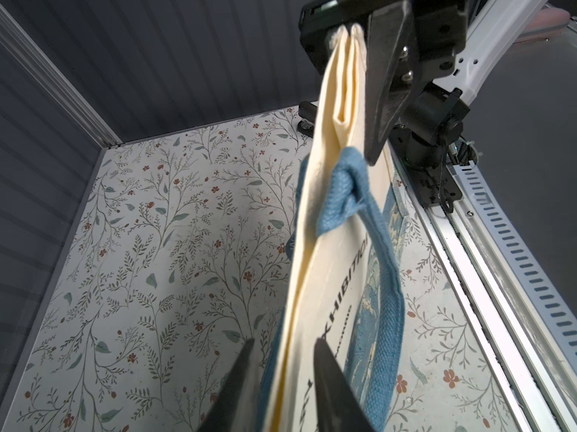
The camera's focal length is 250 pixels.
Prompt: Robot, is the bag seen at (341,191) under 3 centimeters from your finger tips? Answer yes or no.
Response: no

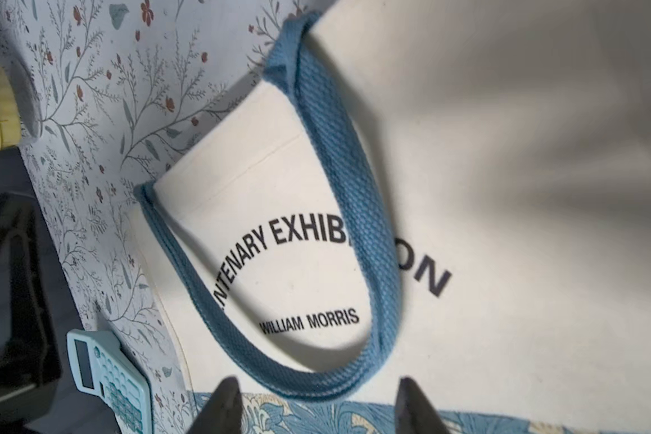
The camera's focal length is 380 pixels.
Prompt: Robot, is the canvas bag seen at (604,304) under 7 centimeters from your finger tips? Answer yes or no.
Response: no

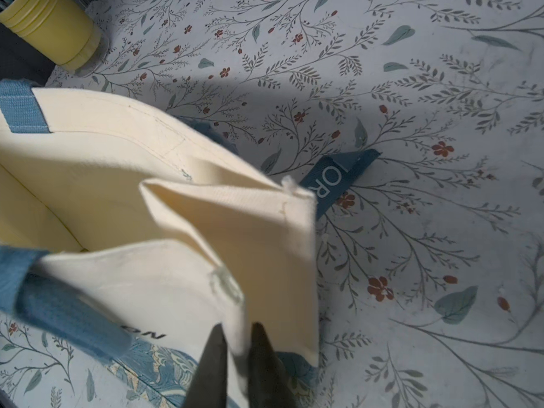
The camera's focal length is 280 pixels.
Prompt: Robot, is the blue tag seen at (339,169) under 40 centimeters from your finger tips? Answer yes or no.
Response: yes

